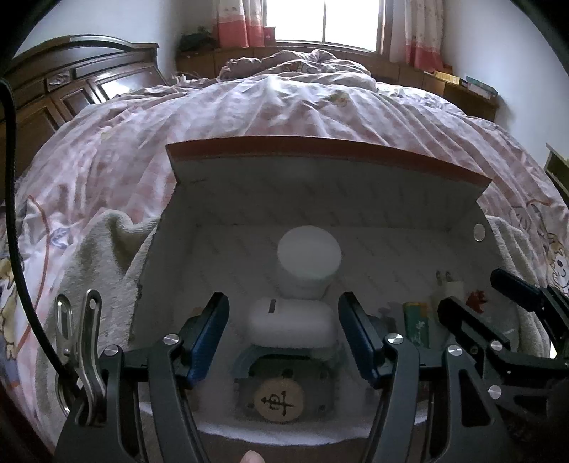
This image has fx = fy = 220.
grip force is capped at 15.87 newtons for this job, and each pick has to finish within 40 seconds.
[request] From this vantage point, how far off is the open white box at 221,199 (millimetres)?
[reply] Around 174 millimeters.
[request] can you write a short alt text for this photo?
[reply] black gripper fingers reach toward an open box of small items sitting on a bed in a bright bedroom.
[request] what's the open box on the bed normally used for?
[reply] it's used for holding and storing small things together.
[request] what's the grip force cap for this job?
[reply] 15.87 newtons
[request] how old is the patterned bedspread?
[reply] i can't tell its age from a photo.
[request] Compare the depth of point 341,395 and point 325,93. Which is farther?
[reply] Point 325,93.
[request] Determine the distance from the open white box at 221,199 to the white earbud case at 292,323. In millimetres, please.
[reply] Around 114 millimeters.
